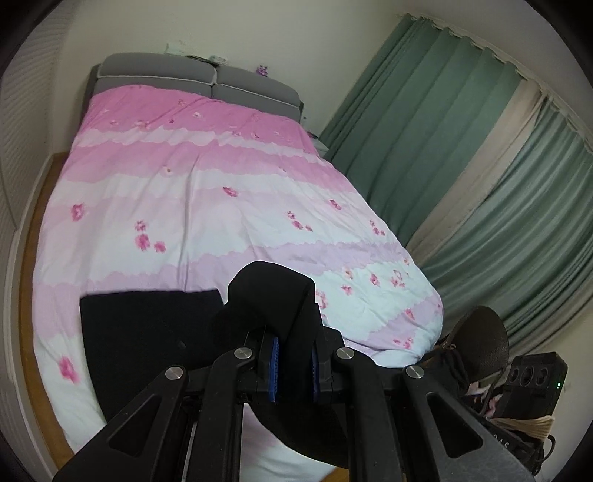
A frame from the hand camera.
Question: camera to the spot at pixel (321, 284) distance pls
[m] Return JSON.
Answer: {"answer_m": 0.754}

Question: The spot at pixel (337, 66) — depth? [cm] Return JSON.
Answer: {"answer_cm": 181.4}

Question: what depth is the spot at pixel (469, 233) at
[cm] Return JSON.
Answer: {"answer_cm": 157.6}

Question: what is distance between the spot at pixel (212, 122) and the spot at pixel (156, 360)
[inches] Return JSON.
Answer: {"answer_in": 47.0}

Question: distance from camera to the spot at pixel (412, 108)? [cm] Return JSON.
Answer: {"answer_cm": 167.1}

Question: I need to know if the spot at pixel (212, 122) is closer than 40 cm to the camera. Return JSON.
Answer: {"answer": false}

